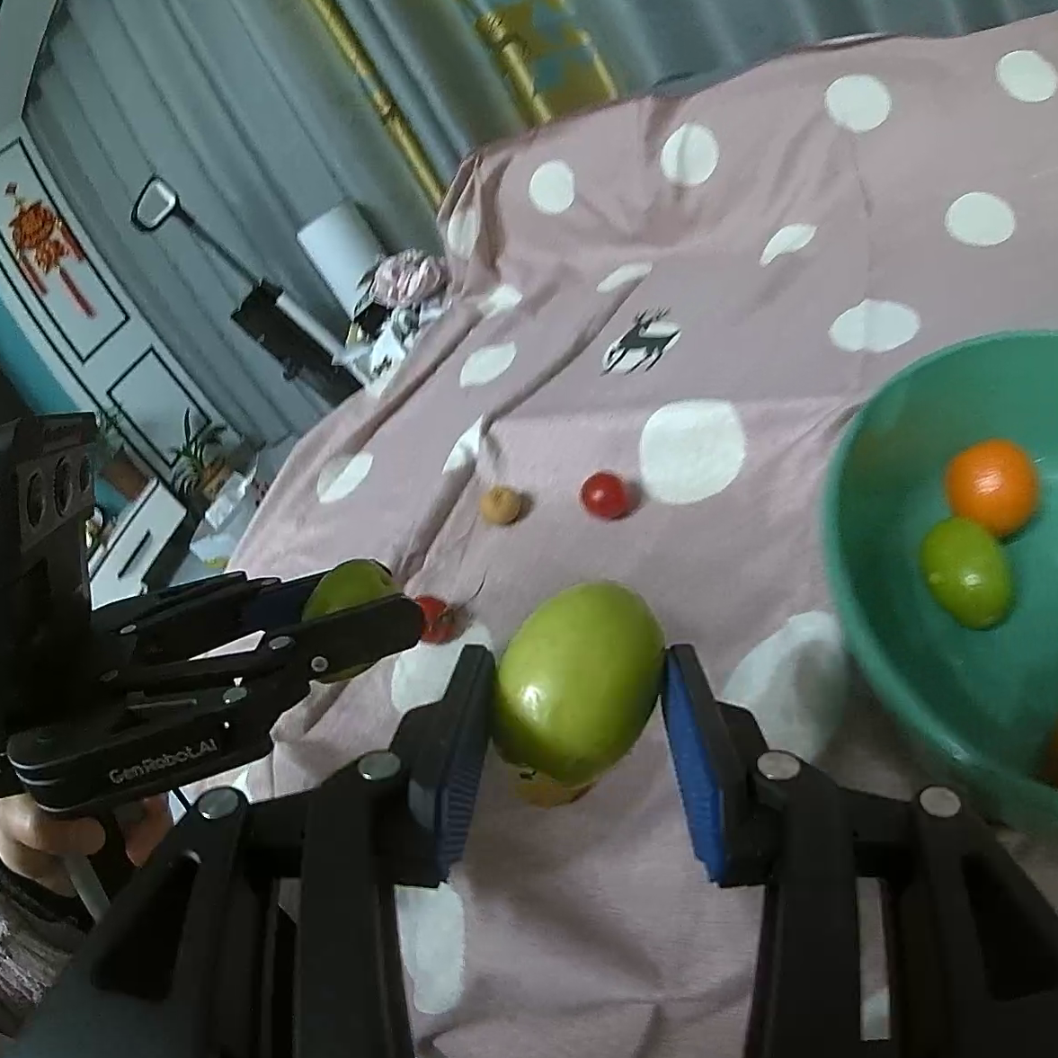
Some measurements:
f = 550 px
- Suppose the picture is spun 180°: on which side of the bigger green fruit at column 577, row 683 does the light green fruit at column 962, row 562 land, right or left?
- Left.
- A list sorted from nearest to farthest from the camera puts the bigger green fruit at column 577, row 683 before the red tomato at column 602, row 493. Is that order wrong or correct?
- Correct.
- To shift a zoomed-in viewing window from the light green fruit at column 962, row 562 over to the bigger green fruit at column 577, row 683, would the window move right or left?
- Left.
- With a gradient filter shading the lower part of the frame, which of the red tomato at column 602, row 493 or the bigger green fruit at column 577, row 683 receives heavier shading?
- The bigger green fruit.
